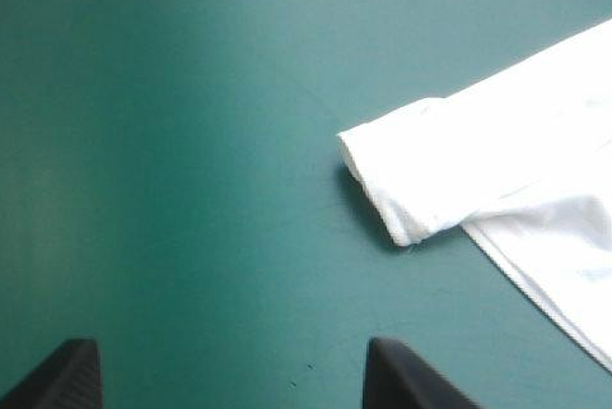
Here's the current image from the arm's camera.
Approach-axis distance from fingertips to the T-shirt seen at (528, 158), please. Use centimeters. ~27 cm
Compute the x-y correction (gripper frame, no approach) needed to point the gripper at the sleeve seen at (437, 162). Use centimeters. 13 cm right, 4 cm down
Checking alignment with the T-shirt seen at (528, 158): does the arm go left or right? right
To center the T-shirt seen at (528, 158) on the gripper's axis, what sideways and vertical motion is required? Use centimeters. 18 cm right, 3 cm down
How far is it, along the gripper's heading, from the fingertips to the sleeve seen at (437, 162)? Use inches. ~11 in
